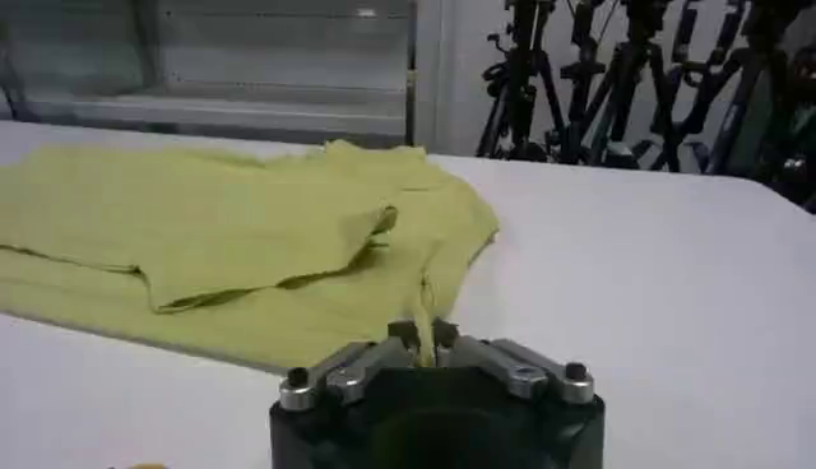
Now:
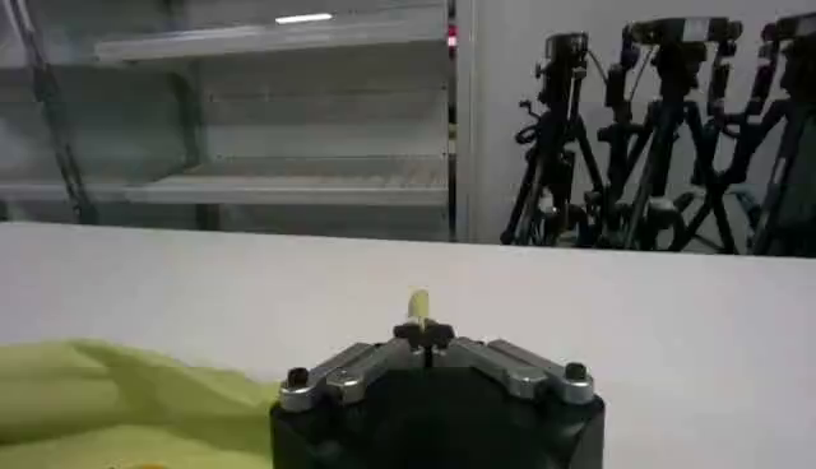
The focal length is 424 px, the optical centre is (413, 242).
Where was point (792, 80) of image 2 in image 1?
[752, 27]
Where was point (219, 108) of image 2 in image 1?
[177, 26]
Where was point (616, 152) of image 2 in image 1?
[578, 91]
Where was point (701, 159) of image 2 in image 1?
[661, 107]
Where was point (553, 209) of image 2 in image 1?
[513, 146]
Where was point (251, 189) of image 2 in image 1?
[209, 110]
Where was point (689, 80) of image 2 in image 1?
[654, 20]
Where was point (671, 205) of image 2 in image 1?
[628, 151]
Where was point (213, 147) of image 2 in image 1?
[170, 67]
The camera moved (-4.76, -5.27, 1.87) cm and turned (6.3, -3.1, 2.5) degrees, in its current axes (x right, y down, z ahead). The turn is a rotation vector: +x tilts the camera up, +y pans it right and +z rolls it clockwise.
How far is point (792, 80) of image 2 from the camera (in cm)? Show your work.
Match in image 1: (752, 27)
Lens distortion: small
With the camera's turn undone = (752, 27) rotated by (-6.3, 3.1, -2.5) degrees = (764, 60)
Shift in x = 764 − 792 = -28 px
Pixels from centre = 764 − 413 = 351 px
Depth = (focal length × move right − pixels from centre × move ahead) ÷ shift = (424 × (-4.76) − 351 × 1.87) ÷ (-28) = (-2018.24 − 656.37) ÷ (-28) = -2674.61 ÷ (-28) = 95.5 cm
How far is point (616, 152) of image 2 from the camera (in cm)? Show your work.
Match in image 1: (578, 91)
Lens distortion: small
With the camera's turn undone = (578, 91) rotated by (-6.3, 3.1, -2.5) degrees = (593, 132)
Shift in x = 593 − 616 = -23 px
Pixels from centre = 593 − 413 = 180 px
Depth = (focal length × move right − pixels from centre × move ahead) ÷ shift = (424 × (-4.76) − 180 × 1.87) ÷ (-23) = (-2018.24 − 336.6) ÷ (-23) = -2354.84 ÷ (-23) = 102.4 cm
